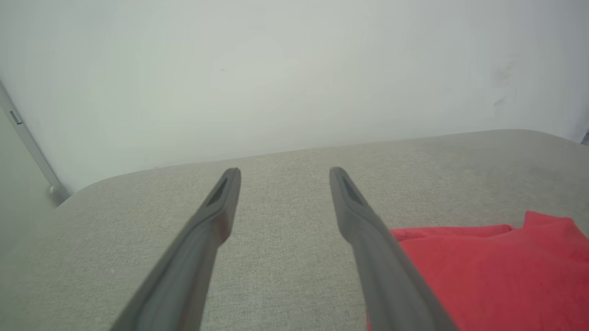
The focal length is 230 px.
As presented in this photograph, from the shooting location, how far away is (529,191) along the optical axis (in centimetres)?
31.1

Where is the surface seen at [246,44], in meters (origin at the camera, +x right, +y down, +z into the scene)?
(-0.118, -0.280, 0.550)

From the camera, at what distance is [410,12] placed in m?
0.563

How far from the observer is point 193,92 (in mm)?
584

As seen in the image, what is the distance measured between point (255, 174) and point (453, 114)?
673 mm

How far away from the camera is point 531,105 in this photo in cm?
72.8

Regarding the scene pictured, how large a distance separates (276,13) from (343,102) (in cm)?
28.4

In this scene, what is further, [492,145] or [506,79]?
[506,79]

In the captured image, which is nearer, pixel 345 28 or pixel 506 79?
pixel 345 28

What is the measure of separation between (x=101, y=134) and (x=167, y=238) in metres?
0.531

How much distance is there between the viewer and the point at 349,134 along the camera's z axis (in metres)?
0.686

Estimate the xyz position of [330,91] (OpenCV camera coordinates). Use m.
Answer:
(0.100, -0.185, 0.625)

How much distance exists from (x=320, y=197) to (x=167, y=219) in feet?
0.711

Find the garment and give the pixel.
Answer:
[492, 271]

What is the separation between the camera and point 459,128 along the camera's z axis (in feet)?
2.392

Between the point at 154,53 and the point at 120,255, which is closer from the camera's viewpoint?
the point at 120,255

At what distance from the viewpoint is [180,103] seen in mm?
593

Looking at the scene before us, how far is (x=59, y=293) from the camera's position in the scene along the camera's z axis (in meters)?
0.217
